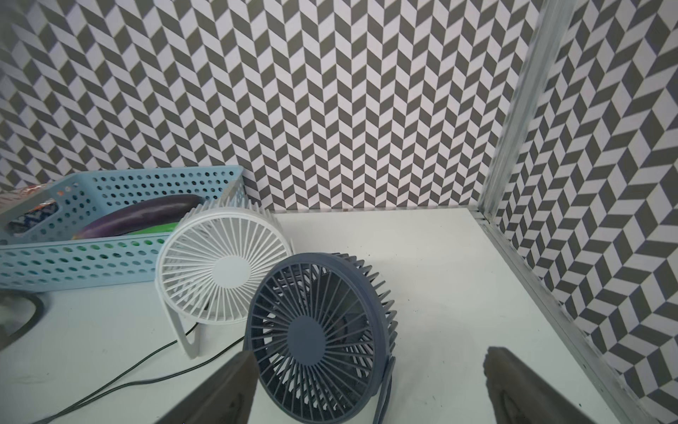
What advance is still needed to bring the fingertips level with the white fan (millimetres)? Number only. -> 148
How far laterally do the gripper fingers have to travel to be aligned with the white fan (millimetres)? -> left: 145
